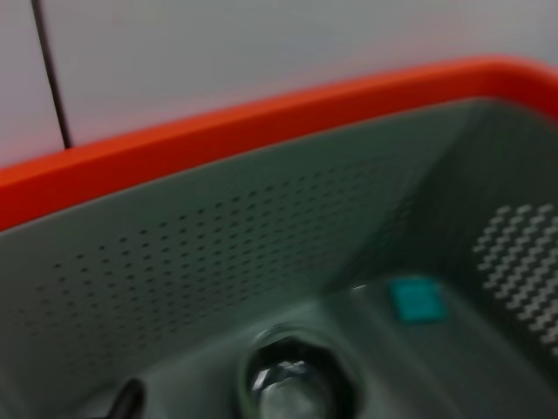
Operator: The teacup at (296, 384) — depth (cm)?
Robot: 33.9 cm
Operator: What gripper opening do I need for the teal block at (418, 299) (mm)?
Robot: 39 mm
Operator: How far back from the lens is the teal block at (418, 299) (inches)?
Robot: 15.7 in
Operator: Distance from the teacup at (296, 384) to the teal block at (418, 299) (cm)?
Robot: 11.9 cm
